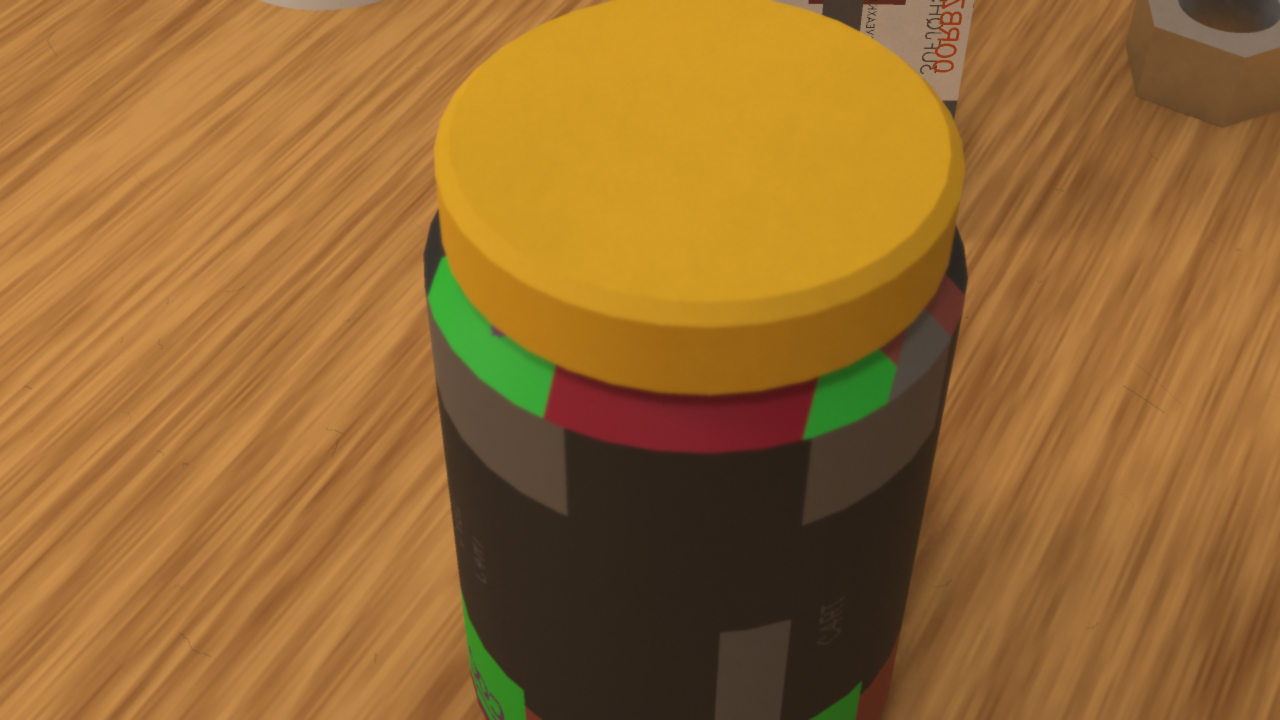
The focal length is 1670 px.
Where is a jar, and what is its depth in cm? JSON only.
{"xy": [691, 359], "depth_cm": 19.1}
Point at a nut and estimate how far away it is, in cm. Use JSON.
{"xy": [1207, 57], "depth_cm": 39.0}
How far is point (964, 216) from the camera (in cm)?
37.6
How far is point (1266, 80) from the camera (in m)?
0.394
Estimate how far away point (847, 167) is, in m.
0.205
